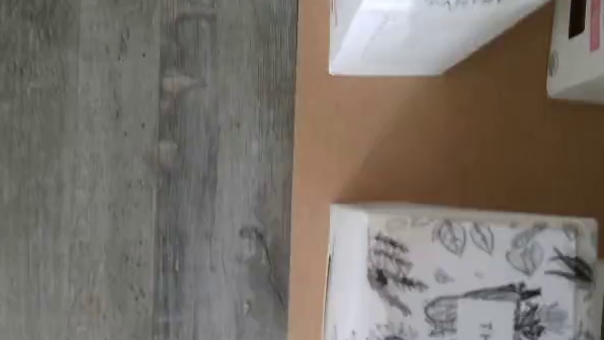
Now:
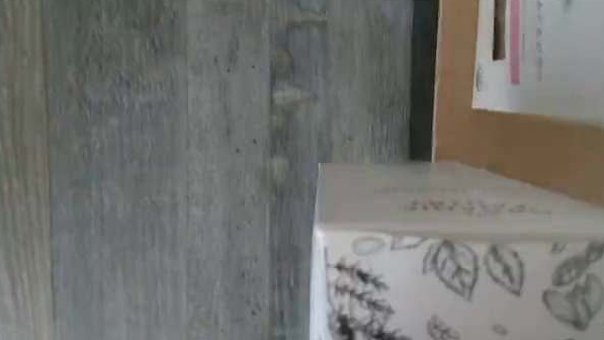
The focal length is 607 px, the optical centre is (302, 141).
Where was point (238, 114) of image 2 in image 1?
[127, 99]
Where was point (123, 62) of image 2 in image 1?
[19, 49]
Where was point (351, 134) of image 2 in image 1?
[238, 119]
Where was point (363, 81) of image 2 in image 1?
[249, 69]
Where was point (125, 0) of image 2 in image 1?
out of view
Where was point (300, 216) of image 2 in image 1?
[187, 199]
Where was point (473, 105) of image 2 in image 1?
[328, 69]
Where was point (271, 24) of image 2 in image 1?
[161, 16]
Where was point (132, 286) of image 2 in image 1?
[14, 269]
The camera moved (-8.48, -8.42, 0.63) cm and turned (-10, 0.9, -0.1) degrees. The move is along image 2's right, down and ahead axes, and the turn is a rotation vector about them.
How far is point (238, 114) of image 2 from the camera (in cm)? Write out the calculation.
Same point in image 1: (127, 99)
Lens distortion: small
Without the rotation = (127, 99) rotated by (10, -0.9, 0.1) degrees = (112, -11)
Shift in x = 112 − 238 = -126 px
Pixels from centre = 112 − 302 = -190 px
Depth = (focal length × move right − pixels from centre × move ahead) / shift = (607 × (-8.48) − (-190) × 0.63) / (-126) = (-5147.36 − (-119.7)) / (-126) = -5027.66 / (-126) = 39.9 cm
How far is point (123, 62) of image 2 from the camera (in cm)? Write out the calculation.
Same point in image 1: (19, 49)
Lens distortion: small
Without the rotation = (19, 49) rotated by (10, -0.9, 0.1) degrees = (-5, -65)
Shift in x = -5 − 123 = -128 px
Pixels from centre = -5 − 302 = -307 px
Depth = (focal length × move right − pixels from centre × move ahead) / shift = (607 × (-8.48) − (-307) × 0.63) / (-128) = (-5147.36 − (-193.41)) / (-128) = -4953.95 / (-128) = 38.7 cm
